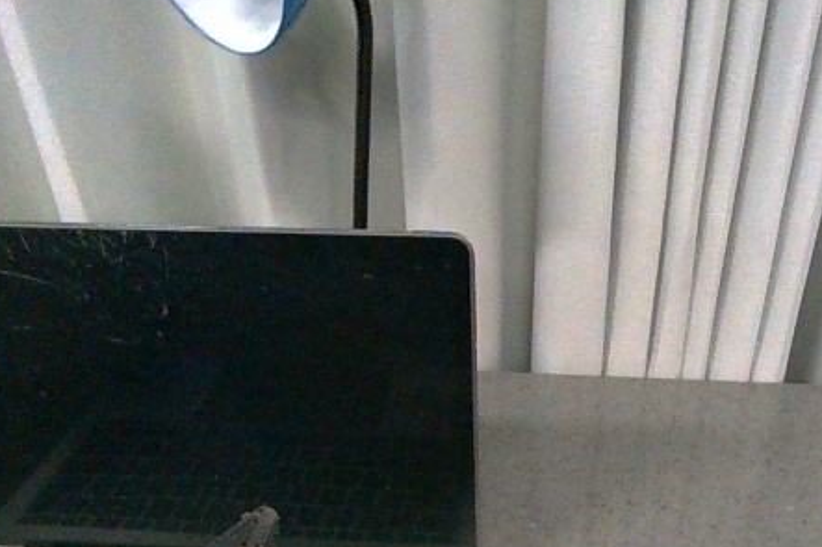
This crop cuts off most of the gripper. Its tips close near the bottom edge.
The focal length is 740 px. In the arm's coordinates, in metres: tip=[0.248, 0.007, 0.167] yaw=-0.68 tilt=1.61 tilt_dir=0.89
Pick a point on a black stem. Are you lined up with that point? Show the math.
Black stem: at (362, 97)
Spot straight below the gripper: below the picture
Offset right in the picture ≈ -0.101 m
Offset up in the picture ≈ 0.403 m
Picture right, in the arm's axes = (cos(yaw), sin(yaw)) = (cos(-0.68), sin(-0.68)) = (0.778, -0.629)
Picture up, in the arm's axes = (-sin(yaw), cos(yaw)) = (0.629, 0.778)
Move = offset right × picture right + offset up × picture up = -0.101 × (0.778, -0.629) + 0.403 × (0.629, 0.778) = (0.175, 0.377) m
Goal = tip + move = (0.248, 0.007) + (0.175, 0.377) = (0.423, 0.384) m
Distance to move = √(0.175² + 0.377²) = 0.416 m
Lined up (within 0.02 m)? 0.416 ≥ 0.02, so no
